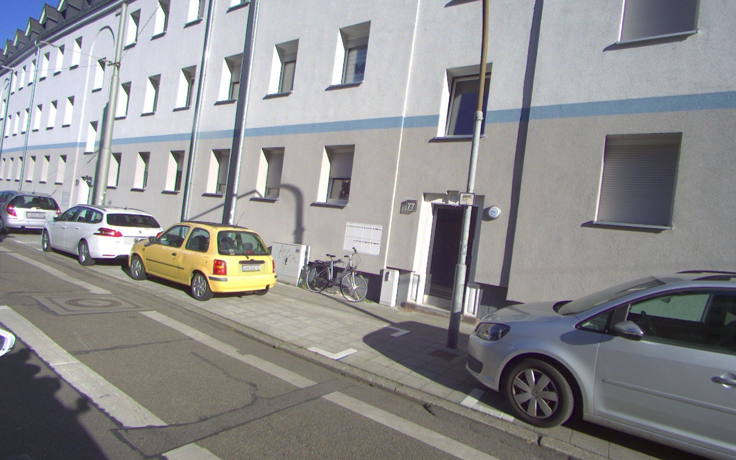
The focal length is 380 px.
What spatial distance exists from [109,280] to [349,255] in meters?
5.30

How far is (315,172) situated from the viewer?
10.2 meters

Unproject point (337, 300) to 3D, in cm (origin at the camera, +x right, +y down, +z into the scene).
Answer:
(-72, 133, 866)

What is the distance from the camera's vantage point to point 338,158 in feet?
33.6

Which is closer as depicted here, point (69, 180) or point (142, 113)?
point (142, 113)

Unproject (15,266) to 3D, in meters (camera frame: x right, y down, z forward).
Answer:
(-7.73, 0.55, 8.25)

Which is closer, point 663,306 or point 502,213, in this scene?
point 663,306

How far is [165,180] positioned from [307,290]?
8682mm

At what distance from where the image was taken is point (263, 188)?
1172 centimetres

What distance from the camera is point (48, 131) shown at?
2216 centimetres

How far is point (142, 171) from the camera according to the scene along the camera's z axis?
15976 mm

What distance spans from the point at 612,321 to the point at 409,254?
5314mm

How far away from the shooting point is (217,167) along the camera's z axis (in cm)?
1312

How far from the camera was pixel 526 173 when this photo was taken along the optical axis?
7.23 m

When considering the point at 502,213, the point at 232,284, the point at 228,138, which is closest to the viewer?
the point at 232,284

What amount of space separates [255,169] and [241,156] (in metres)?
0.66

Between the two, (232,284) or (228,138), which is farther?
(228,138)

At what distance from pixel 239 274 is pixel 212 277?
47 centimetres

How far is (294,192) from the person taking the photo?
34.8 feet

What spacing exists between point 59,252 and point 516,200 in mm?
12663

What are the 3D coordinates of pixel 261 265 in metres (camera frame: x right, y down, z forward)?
(-2.15, 0.49, 7.53)

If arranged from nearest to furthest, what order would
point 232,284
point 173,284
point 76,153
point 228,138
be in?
point 232,284
point 173,284
point 228,138
point 76,153

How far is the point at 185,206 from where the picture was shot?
13578 mm
